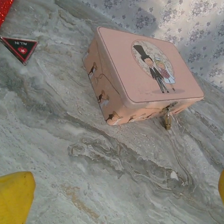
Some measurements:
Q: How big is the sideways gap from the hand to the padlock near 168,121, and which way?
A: 9.6 cm to the right
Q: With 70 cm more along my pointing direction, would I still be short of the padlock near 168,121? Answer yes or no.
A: no
